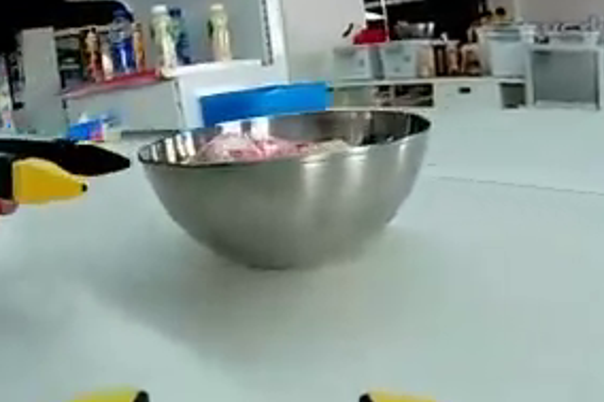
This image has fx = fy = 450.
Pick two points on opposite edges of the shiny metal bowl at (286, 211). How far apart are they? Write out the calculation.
Physical size ≈ 15.0 cm
Opposite edges: (164, 207), (415, 177)
Apparent size = √((415 - 164)² + (207 - 177)²) = 253 px
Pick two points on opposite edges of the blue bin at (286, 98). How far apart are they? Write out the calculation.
Physical size ≈ 32.2 cm
Opposite edges: (203, 110), (328, 93)
Apparent size = √((328 - 203)² + (110 - 93)²) = 126 px
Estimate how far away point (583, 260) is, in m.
0.23
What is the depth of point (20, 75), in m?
6.52
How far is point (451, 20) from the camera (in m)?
5.95
